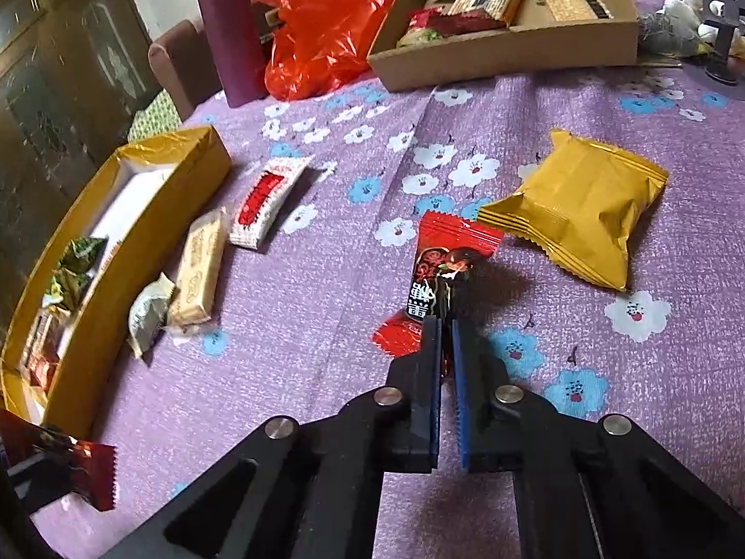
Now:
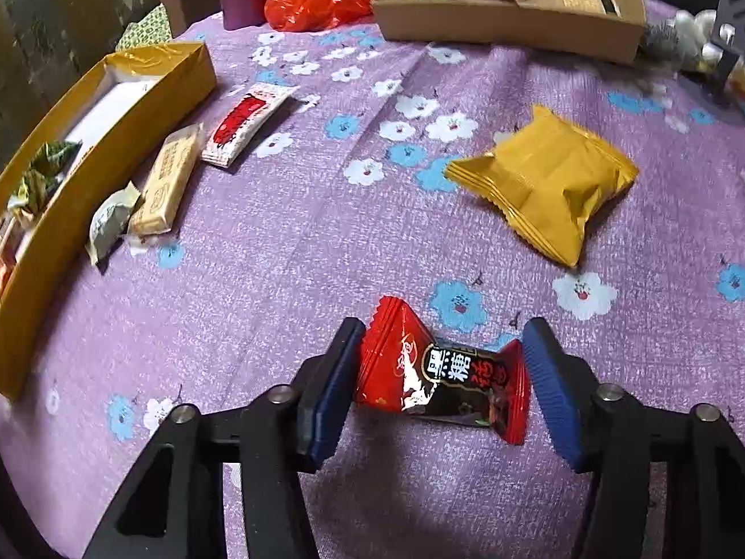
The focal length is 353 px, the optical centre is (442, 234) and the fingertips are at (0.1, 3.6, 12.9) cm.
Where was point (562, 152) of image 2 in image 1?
[591, 174]
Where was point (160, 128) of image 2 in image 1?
[183, 217]
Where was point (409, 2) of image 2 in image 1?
[405, 50]
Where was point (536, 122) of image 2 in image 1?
[558, 149]
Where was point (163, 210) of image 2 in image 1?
[200, 298]
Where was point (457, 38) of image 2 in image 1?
[459, 77]
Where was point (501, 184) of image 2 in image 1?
[535, 221]
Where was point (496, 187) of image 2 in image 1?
[531, 225]
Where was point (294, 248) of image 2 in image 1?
[338, 320]
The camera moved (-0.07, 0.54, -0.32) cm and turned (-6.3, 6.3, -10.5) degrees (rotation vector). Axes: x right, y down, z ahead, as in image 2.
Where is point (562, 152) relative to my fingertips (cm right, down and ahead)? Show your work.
Match in image 1: (591, 174)
Lens distortion: small
With the camera's turn undone = (591, 174) rotated by (6.3, -6.3, 10.5) degrees = (561, 161)
Shift in y = 161 - 152 = 9 px, too small to triangulate
Depth by eye ≈ 14.3 cm
Right of the camera ≈ 5.2 cm
Down from the camera ≈ -3.6 cm
Offset = (right, down, depth) - fingertips = (5.2, -3.6, 14.3) - (0.1, 3.6, 12.9) = (5.1, -7.2, 1.4) cm
Would closing now pinch that exact spot? no
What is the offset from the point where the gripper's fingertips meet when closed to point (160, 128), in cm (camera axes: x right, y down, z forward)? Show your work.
Match in image 1: (183, 217)
Lens distortion: too large to triangulate
Depth by eye ≈ 18.7 cm
Right of the camera ≈ -20.6 cm
Down from the camera ≈ -7.8 cm
Offset = (right, down, depth) - fingertips = (-20.6, -7.8, 18.7) - (0.1, 3.6, 12.9) = (-20.7, -11.4, 5.8) cm
Would closing now pinch that exact spot? no
